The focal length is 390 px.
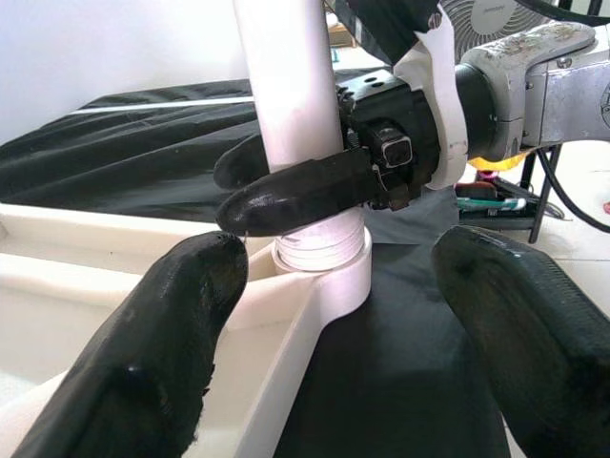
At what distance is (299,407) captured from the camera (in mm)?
184

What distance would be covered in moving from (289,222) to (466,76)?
0.11 m

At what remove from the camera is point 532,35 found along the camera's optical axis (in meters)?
0.18

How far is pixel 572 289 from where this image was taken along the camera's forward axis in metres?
0.07

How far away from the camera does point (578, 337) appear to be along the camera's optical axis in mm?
58

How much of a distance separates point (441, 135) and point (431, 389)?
4.67 inches

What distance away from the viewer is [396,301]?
0.24 metres

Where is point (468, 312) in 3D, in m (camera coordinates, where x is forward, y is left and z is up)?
(0.084, -0.035, -0.018)

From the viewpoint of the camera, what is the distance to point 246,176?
0.703 ft

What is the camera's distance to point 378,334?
216 millimetres

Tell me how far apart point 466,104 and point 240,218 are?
0.375 feet

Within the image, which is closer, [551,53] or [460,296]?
[460,296]

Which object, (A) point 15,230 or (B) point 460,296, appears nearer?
(B) point 460,296

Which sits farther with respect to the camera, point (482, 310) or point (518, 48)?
point (518, 48)

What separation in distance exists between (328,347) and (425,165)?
11.0 cm

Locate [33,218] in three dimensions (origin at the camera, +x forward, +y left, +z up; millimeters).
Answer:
(315, 228, 10)

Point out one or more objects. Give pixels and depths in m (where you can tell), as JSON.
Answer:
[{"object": "leg", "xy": [285, 96], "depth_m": 0.163}, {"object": "fan", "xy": [495, 19]}]

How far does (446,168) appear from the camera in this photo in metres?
0.17
